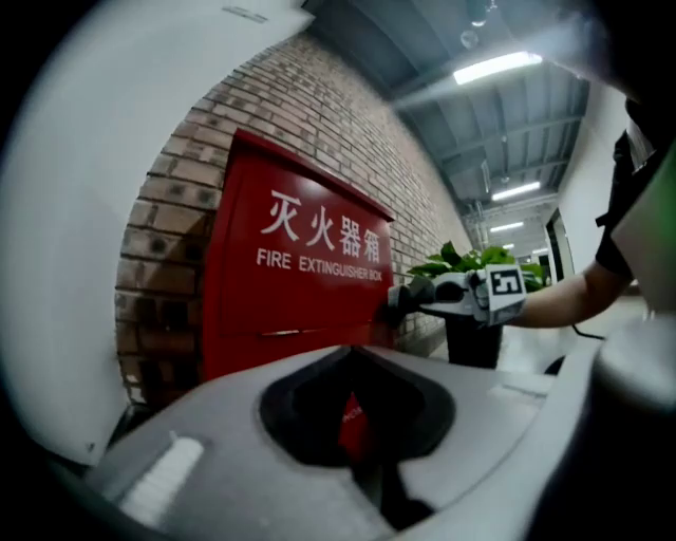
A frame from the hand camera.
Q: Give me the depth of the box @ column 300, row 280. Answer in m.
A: Close to 0.198 meters.
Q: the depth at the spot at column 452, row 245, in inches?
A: 20.0 inches or so.
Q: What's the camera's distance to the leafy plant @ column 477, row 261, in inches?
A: It's 18.3 inches away.
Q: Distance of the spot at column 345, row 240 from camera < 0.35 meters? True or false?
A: true
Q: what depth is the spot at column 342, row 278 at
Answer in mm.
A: Around 247 millimeters.
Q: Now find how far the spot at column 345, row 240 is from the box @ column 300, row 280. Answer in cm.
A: It's about 10.7 centimeters.
